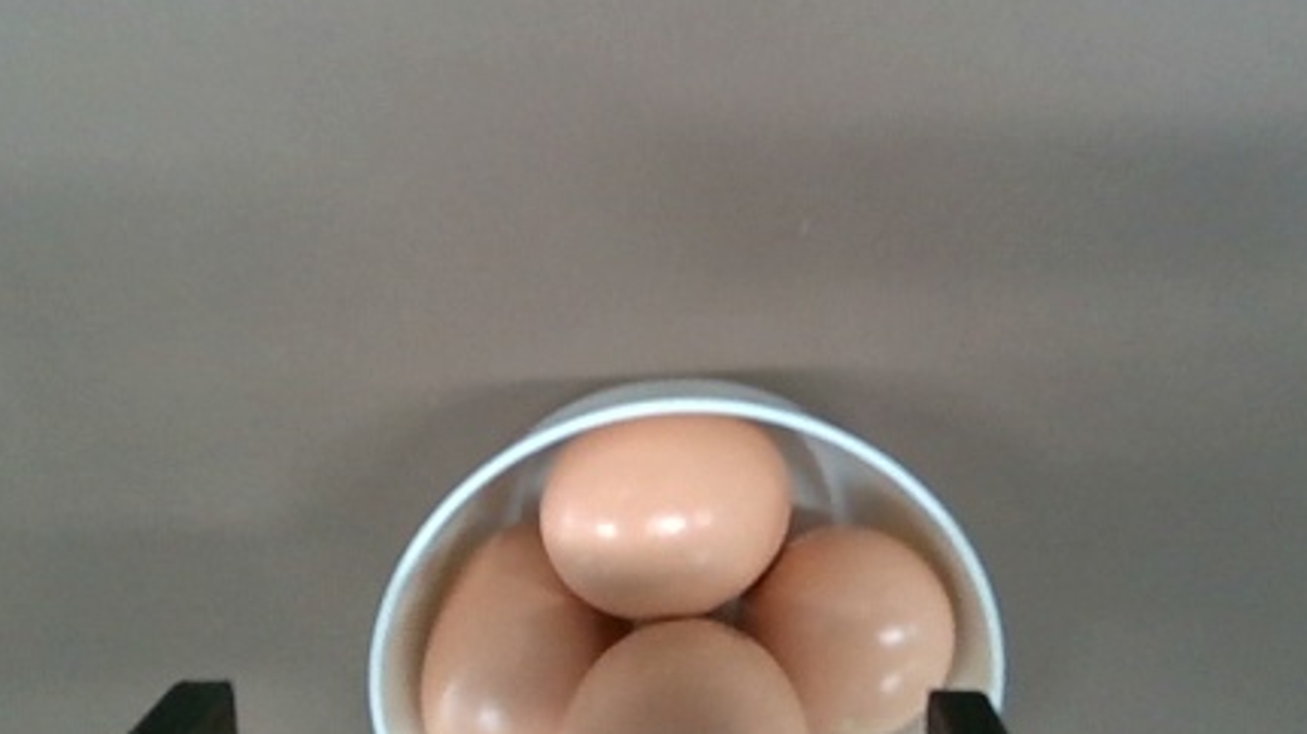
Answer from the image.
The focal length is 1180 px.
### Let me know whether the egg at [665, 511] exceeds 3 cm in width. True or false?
true

